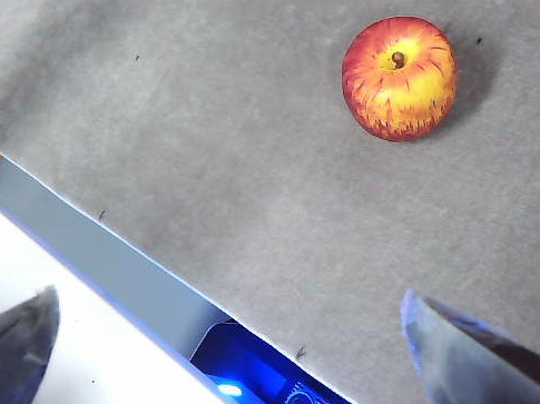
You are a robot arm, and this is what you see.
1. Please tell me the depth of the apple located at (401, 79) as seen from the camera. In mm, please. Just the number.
297
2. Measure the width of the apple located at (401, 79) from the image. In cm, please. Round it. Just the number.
7
